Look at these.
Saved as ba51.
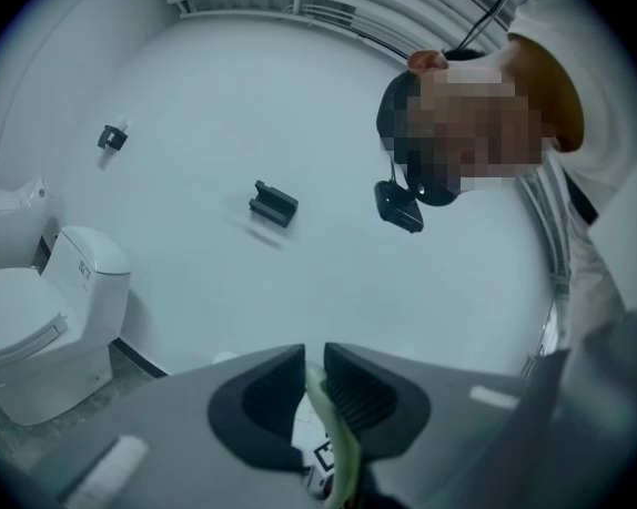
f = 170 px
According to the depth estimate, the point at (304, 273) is 68 centimetres from the camera.
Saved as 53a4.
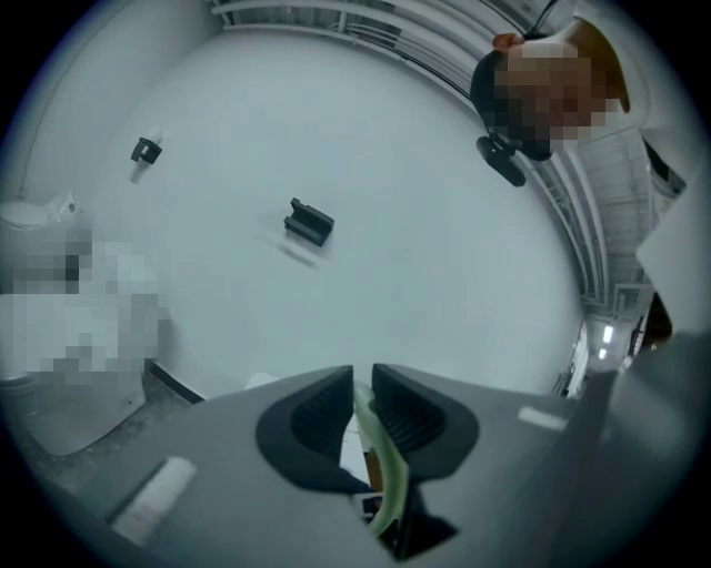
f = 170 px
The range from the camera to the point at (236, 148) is 55 centimetres.
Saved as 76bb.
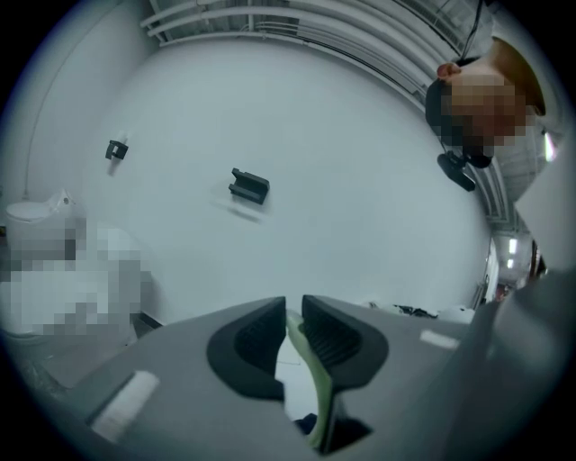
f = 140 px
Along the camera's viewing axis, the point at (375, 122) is 76 centimetres out.
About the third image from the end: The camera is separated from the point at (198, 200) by 61 centimetres.
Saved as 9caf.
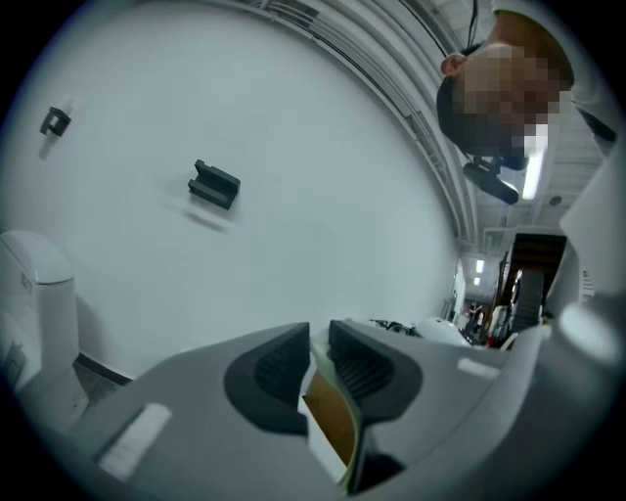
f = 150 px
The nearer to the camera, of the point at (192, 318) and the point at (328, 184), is the point at (192, 318).
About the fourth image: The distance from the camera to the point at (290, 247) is 67 centimetres.
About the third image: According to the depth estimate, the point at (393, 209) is 76 centimetres from the camera.
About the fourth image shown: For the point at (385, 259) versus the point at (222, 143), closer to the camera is the point at (222, 143).
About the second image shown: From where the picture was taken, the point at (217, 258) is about 57 centimetres away.
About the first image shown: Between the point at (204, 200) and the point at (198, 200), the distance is 3 centimetres.
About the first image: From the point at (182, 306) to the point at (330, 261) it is 68 centimetres.
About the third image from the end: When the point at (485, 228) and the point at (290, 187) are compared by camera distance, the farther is the point at (485, 228).
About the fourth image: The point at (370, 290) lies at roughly 98 centimetres from the camera.
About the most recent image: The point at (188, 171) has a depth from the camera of 43 centimetres.
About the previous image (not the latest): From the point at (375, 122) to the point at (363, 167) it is 47 centimetres.
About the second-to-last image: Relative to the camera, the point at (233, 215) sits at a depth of 64 centimetres.
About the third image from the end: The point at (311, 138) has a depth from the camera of 63 centimetres.
